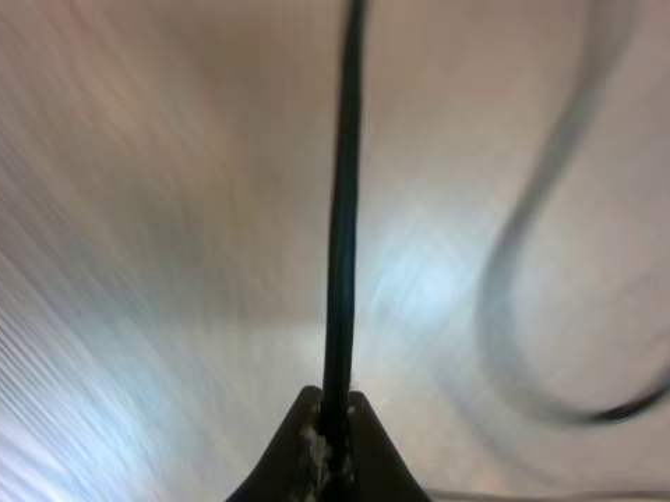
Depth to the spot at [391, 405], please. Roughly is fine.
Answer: 24 centimeters
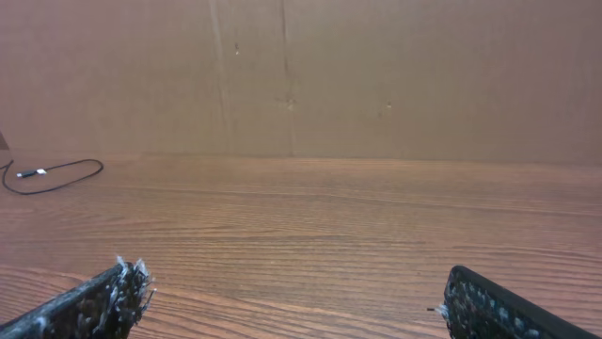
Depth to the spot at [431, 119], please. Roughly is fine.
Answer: 57 centimeters
